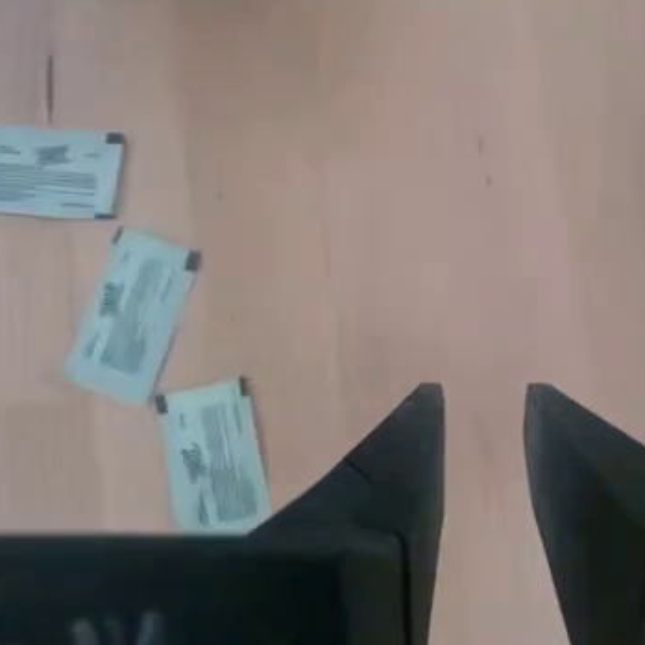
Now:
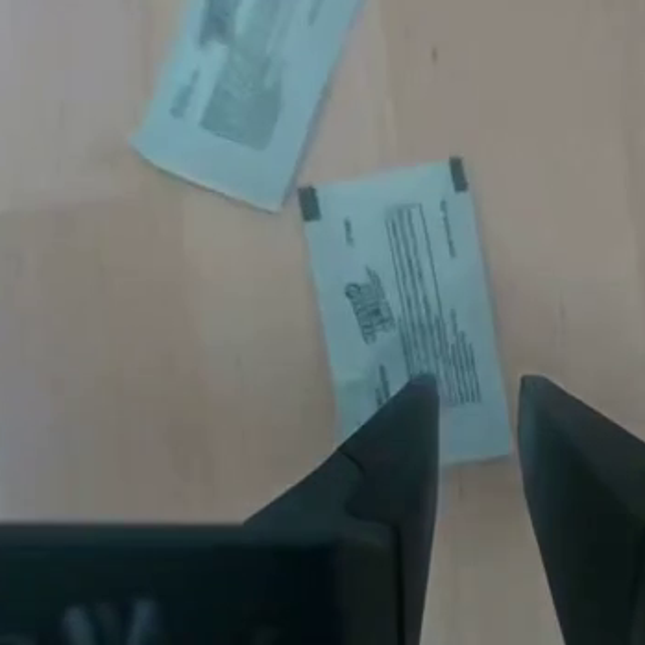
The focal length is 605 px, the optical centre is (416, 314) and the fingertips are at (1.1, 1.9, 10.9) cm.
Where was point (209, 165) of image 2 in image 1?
[105, 383]
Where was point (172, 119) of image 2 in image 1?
[85, 357]
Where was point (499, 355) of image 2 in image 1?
[267, 488]
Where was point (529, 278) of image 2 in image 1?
[283, 444]
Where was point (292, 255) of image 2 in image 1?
[151, 435]
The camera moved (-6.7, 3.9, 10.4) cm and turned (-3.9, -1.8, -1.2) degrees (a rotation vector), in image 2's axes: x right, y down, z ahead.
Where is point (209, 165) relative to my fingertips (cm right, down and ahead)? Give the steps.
Match in image 1: (105, 383)
Lens distortion: small
Without the rotation = (105, 383) rotated by (3.9, 1.8, 1.2) degrees = (129, 335)
Disparity in y = 335 − 165 = 170 px
Pixels from centre = 335 − 314 = 21 px
Depth = (focal length × move down − pixels from centre × move ahead) ÷ disparity = (605 × 3.9 − 21 × 10.4) ÷ 170 = (2359.5 − 218.4) ÷ 170 = 2141.1 ÷ 170 = 12.6 cm
Right of the camera = (x − centre x) × depth ÷ focal length = (209 − 416) × 12.6 ÷ 605 = -4.3 cm
Down from the camera = (y − centre y) × depth ÷ focal length = (165 − 314) × 12.6 ÷ 605 = -3.1 cm
Offset = (right, down, depth) − fingertips = (-4.3, -3.1, 12.6) − (1.1, 1.9, 10.9) = (-5.4, -5.0, 1.7) cm
Would closing now pinch that exact spot? no
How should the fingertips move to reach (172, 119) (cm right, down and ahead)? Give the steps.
Match in image 1: (85, 357)
Lens distortion: small
Without the rotation = (85, 357) rotated by (3.9, 1.8, 1.2) degrees = (110, 309)
Disparity in y = 309 − 119 = 190 px
Pixels from centre = 309 − 314 = -5 px
Depth = (focal length × move down − pixels from centre × move ahead) ÷ disparity = (605 × 3.9 − (-5) × 10.4) ÷ 190 = (2359.5 − (-52)) ÷ 190 = 2411.5 ÷ 190 = 12.7 cm
Right of the camera = (x − centre x) × depth ÷ focal length = (172 − 416) × 12.7 ÷ 605 = -5.1 cm
Down from the camera = (y − centre y) × depth ÷ focal length = (119 − 314) × 12.7 ÷ 605 = -4.1 cm
Offset = (right, down, depth) − fingertips = (-5.1, -4.1, 12.7) − (1.1, 1.9, 10.9) = (-6.2, -6.0, 1.8) cm
Would closing now pinch that exact spot? no
